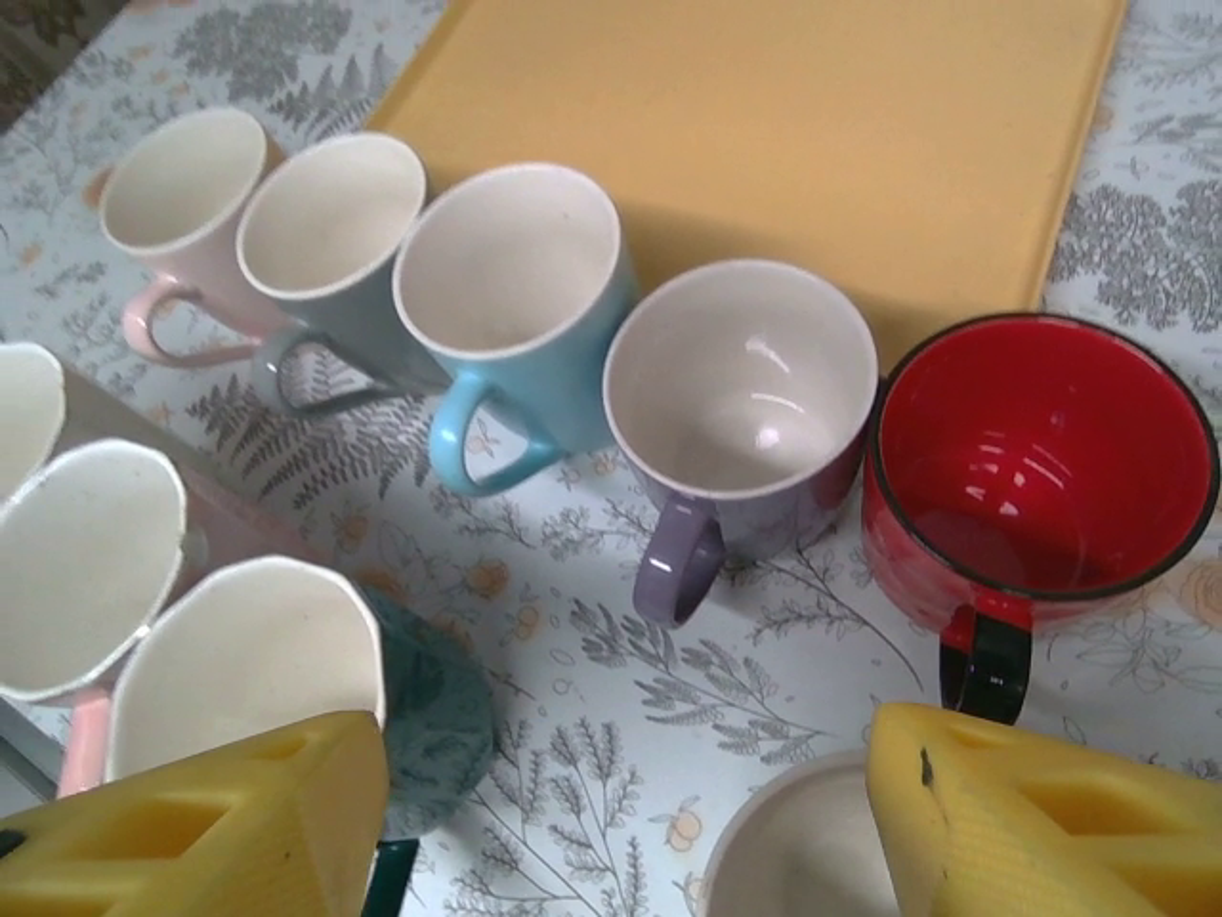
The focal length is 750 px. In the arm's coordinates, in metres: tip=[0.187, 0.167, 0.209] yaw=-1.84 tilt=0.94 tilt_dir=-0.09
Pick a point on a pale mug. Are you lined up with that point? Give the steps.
Pale mug: at (802, 849)
Spot straight below the gripper: (750, 805)
Error right in the picture ≈ 0.017 m
Error up in the picture ≈ -0.014 m
Picture right, in the arm's axes = (cos(yaw), sin(yaw)) = (cos(-1.84), sin(-1.84)) = (-0.266, -0.964)
Picture up, in the arm's axes = (-sin(yaw), cos(yaw)) = (0.964, -0.266)
Move = error right × picture right + error up × picture up = 0.017 × (-0.266, -0.964) + (-0.014) × (0.964, -0.266) = (-0.018, -0.013) m
Target = tip + move = (0.187, 0.167) + (-0.018, -0.013) = (0.169, 0.154) m
Length of the move = √((-0.018)² + (-0.013)²) = 0.022 m
Lined up (within 0.02 m)? 0.022 ≥ 0.02, so no
